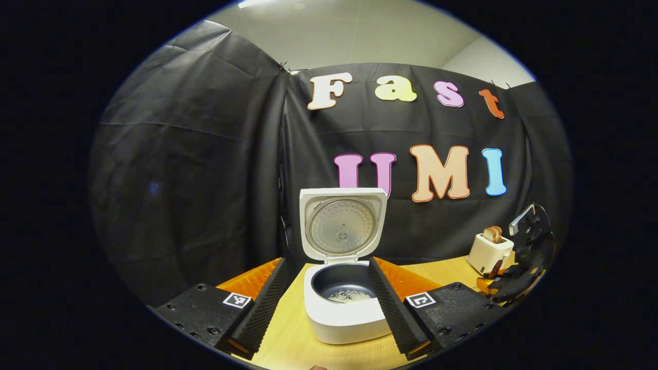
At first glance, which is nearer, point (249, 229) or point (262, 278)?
point (262, 278)

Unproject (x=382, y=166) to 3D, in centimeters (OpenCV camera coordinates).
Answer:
(27.5, -11.8, 79.6)

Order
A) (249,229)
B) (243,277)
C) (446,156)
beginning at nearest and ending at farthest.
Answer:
(243,277) → (249,229) → (446,156)

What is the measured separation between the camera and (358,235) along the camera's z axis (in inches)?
17.29

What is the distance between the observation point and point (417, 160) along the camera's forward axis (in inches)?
28.71

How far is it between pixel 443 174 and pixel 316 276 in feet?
2.588

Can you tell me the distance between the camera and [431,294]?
0.192ft

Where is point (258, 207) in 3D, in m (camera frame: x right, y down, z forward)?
(-0.312, 0.108, 0.691)

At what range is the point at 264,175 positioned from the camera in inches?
28.82

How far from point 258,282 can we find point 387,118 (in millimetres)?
933

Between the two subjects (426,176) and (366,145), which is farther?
(366,145)

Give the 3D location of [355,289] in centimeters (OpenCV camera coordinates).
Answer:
(8.5, 35.4, 40.6)

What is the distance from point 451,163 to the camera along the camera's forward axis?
690 mm

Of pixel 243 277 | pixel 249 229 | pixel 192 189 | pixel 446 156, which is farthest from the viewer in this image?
pixel 446 156

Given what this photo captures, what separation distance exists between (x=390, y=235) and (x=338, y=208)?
52.6cm

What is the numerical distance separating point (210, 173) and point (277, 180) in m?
0.400

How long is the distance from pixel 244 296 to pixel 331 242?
0.387m

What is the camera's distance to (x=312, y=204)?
16.04 inches

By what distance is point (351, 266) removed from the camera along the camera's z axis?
0.416 m

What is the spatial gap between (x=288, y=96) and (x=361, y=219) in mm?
984

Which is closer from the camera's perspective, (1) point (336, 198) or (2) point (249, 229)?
(1) point (336, 198)

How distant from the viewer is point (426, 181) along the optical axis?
722mm

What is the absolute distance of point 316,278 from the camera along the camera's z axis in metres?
0.372
